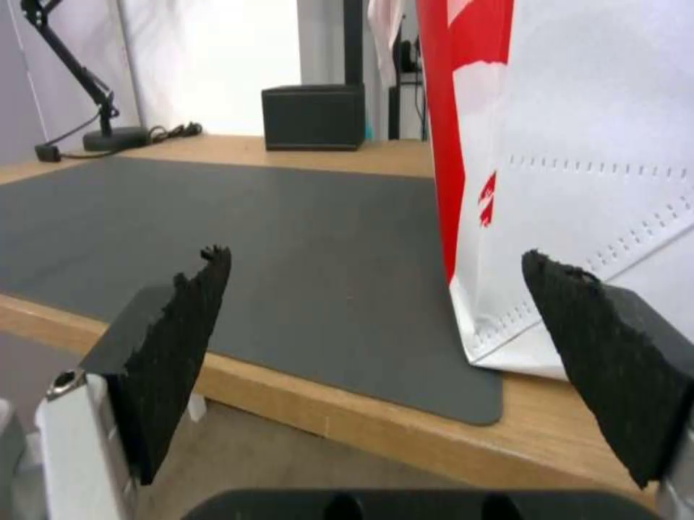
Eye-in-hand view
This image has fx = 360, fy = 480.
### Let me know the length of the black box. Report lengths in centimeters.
21.3

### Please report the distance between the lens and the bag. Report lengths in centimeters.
17.8

